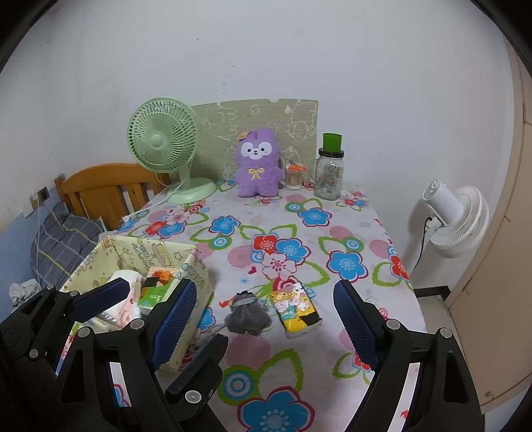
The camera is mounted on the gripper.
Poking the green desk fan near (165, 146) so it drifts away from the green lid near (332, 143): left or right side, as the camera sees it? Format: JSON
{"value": "right"}
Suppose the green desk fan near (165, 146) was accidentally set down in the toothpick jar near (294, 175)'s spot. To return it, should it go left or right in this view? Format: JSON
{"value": "left"}
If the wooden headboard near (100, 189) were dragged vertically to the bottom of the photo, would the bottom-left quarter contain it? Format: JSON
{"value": "yes"}
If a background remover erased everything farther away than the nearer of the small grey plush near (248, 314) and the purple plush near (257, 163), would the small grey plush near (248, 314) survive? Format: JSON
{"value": "yes"}
